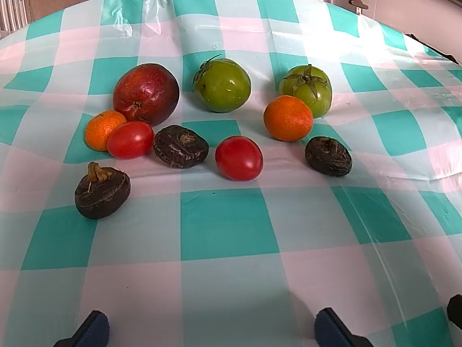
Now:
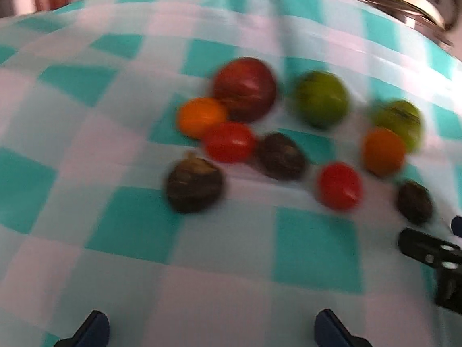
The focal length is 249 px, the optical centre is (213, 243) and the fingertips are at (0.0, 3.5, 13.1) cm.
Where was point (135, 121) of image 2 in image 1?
[50, 148]
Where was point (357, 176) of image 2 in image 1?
[255, 146]
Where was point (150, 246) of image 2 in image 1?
[73, 255]
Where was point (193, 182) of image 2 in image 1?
[97, 189]
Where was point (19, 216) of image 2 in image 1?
out of view
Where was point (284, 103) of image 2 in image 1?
[186, 98]
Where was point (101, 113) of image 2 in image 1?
[20, 148]
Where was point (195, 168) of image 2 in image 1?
[100, 177]
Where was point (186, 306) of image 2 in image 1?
[107, 299]
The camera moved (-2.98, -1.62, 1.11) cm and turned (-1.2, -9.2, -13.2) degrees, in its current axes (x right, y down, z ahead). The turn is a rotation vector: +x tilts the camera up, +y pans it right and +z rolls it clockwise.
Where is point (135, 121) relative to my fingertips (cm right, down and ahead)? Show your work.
In image 1: (50, 148)
Lens distortion: too large to triangulate
Estimated depth ~ 19.5 cm
Right of the camera ~ -7.0 cm
Down from the camera ~ -10.9 cm
From the fingertips = (right, down, depth) - fingertips = (-7.0, -10.9, 19.5) - (0.0, 3.5, 13.1) = (-7.0, -14.4, 6.4) cm
Between the fingers? no
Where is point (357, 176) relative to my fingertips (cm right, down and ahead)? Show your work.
In image 1: (255, 146)
Lens distortion: too large to triangulate
Estimated depth ~ 15.2 cm
Right of the camera ~ 10.3 cm
Down from the camera ~ -4.8 cm
From the fingertips = (right, down, depth) - fingertips = (10.3, -4.8, 15.2) - (0.0, 3.5, 13.1) = (10.3, -8.3, 2.1) cm
Between the fingers? no
